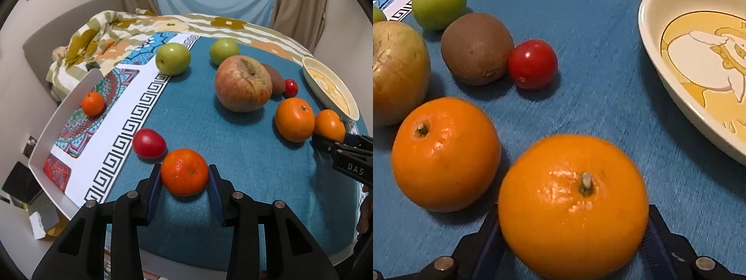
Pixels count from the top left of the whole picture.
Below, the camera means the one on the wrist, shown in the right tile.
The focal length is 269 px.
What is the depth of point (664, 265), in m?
0.08
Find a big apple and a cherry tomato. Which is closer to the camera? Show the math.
Big apple: at (380, 73), depth ≈ 11.8 cm
Cherry tomato: at (533, 64), depth ≈ 15.0 cm
Compare the depths: 11.8 < 15.0
Closer: big apple
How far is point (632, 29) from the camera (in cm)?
20.0
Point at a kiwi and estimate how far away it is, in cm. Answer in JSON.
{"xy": [477, 48], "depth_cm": 14.9}
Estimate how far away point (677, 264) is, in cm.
7.3
